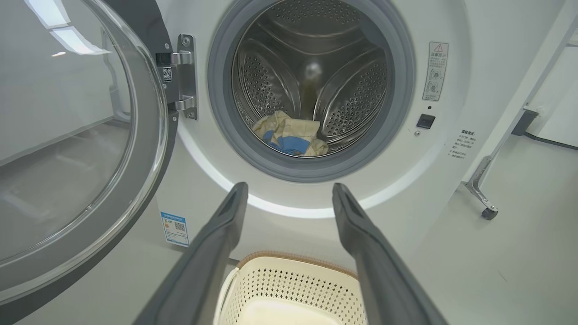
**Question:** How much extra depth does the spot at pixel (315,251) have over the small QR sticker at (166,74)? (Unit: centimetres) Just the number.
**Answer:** 18.2

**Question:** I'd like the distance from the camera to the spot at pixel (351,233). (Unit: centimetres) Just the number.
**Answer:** 8.2

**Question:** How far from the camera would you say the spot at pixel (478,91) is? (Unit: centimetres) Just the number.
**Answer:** 29.3

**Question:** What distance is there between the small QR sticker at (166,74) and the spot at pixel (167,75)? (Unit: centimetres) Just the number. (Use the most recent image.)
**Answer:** 0.2

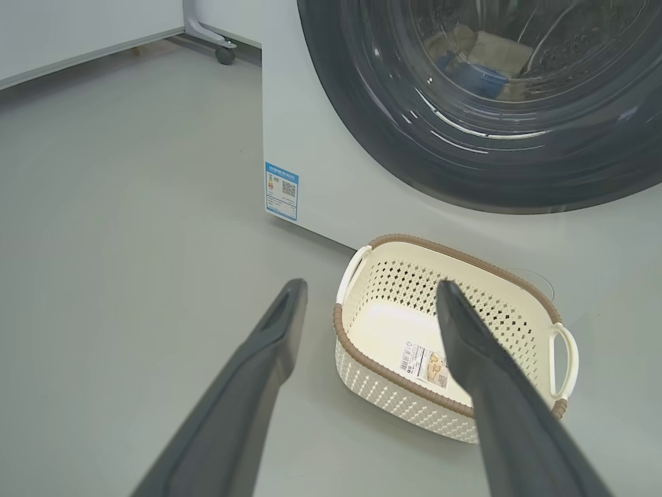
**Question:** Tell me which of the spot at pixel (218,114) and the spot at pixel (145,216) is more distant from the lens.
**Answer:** spot at pixel (218,114)

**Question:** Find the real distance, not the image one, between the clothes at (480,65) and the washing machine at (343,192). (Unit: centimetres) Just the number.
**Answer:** 26.7

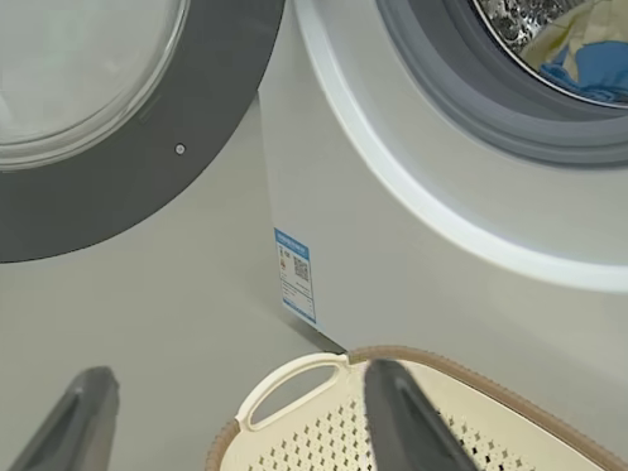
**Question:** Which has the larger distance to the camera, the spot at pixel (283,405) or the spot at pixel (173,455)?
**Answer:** spot at pixel (173,455)

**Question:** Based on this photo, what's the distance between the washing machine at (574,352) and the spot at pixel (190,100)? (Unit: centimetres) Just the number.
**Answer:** 33.5

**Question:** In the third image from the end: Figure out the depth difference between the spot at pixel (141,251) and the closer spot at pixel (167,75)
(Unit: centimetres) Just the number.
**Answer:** 26.1

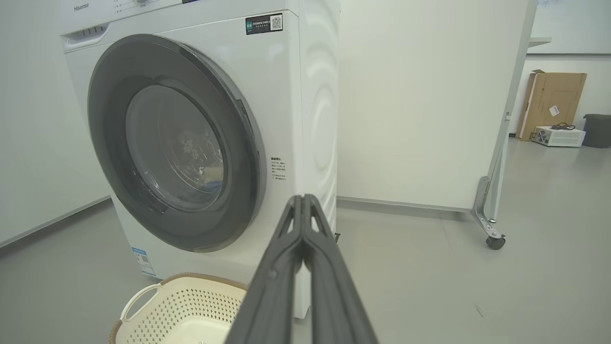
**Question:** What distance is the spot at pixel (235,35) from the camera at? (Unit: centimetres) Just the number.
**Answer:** 38.6

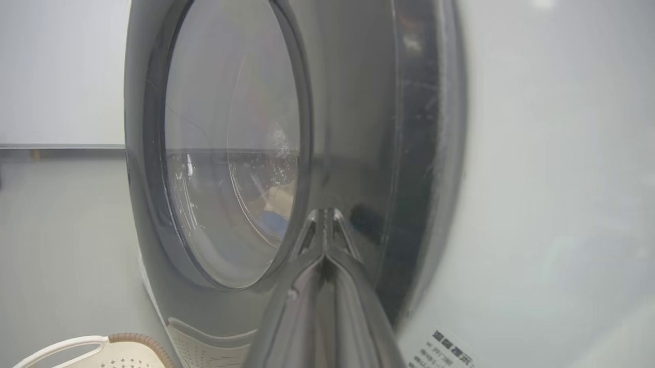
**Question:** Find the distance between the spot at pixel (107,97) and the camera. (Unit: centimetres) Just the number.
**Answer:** 89.8

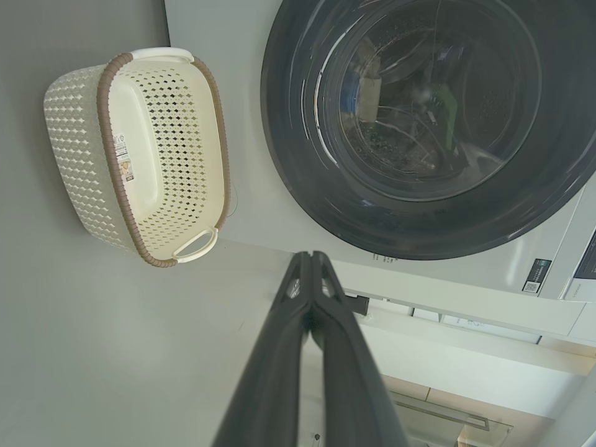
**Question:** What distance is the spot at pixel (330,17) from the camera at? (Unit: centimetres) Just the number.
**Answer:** 41.6

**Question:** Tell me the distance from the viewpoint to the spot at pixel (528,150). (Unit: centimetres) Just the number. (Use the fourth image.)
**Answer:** 203.1

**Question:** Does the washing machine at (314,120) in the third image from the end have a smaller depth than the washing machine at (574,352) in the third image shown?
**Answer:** No.

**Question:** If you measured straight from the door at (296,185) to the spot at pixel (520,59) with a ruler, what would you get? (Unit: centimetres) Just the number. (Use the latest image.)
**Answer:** 35.1

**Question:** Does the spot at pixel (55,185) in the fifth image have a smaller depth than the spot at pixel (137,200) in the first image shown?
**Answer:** No.

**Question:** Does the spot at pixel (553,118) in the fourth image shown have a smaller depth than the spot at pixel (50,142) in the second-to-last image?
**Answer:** No.

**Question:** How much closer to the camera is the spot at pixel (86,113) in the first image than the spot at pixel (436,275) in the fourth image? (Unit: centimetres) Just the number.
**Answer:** 53.8

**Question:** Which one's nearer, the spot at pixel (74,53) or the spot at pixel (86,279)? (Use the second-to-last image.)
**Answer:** spot at pixel (86,279)

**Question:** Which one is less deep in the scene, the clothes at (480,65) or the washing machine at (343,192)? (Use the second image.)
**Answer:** clothes

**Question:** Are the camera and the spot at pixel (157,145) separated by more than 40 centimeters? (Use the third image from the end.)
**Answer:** Yes.

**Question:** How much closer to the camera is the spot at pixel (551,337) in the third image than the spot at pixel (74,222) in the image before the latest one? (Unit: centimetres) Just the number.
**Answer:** 25.7

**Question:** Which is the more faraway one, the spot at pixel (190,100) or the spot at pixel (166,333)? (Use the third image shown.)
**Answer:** spot at pixel (166,333)

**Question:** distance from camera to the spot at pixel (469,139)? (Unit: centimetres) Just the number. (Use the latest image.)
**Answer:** 44.2

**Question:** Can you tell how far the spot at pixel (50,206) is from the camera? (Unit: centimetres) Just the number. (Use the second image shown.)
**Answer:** 65.6

